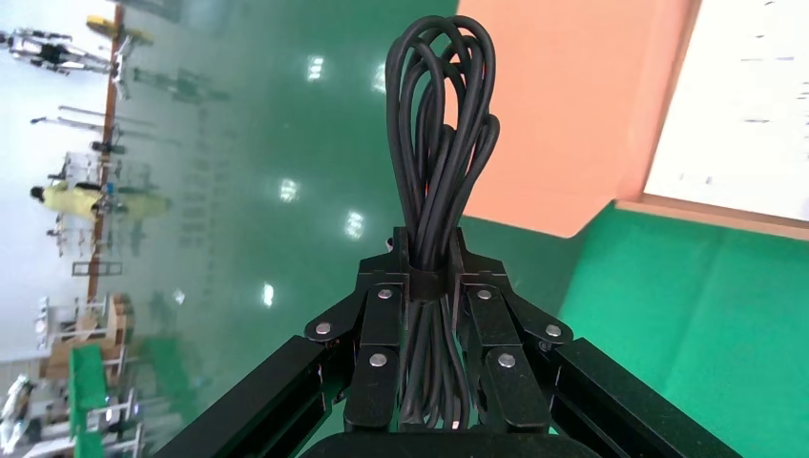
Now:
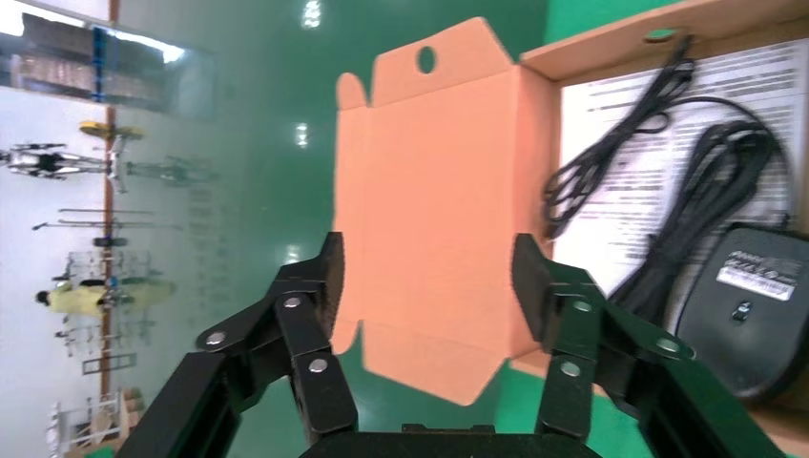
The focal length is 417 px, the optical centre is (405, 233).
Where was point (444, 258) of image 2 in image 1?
[563, 112]
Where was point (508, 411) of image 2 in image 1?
[595, 256]
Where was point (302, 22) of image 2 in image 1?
out of view
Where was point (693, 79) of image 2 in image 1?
out of view
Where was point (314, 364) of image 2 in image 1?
on the gripper
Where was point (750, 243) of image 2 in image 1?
out of view
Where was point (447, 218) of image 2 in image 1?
[574, 76]
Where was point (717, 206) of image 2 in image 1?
out of view
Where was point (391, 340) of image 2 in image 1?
[489, 192]
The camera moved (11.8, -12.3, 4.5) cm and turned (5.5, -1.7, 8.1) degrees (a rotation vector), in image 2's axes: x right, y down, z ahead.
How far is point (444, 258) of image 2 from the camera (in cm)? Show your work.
Match in image 1: (563, 112)
Lens distortion: small
Corrected for the turn = (563, 112) rotated by (-5.5, 1.7, -8.1) degrees = (557, 132)
Parallax in y = 132 - 258 = -126 px
Pixels from centre = 132 - 233 = -101 px
Depth = (focal length * move down - pixels from centre * move ahead) / parallax = (417 * (-12.3) - (-101) * 4.5) / (-126) = (-5129.1 - (-454.5)) / (-126) = -4674.6 / (-126) = 37.1 cm
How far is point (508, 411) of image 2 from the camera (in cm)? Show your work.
Match in image 1: (595, 256)
Lens distortion: small
Corrected for the turn = (595, 256) rotated by (-5.5, 1.7, -8.1) degrees = (616, 268)
Parallax in y = 268 - 411 = -143 px
Pixels from centre = 268 - 233 = 35 px
Depth = (focal length * move down - pixels from centre * move ahead) / parallax = (417 * (-12.3) - 35 * 4.5) / (-143) = (-5129.1 - 157.5) / (-143) = -5286.6 / (-143) = 37.0 cm
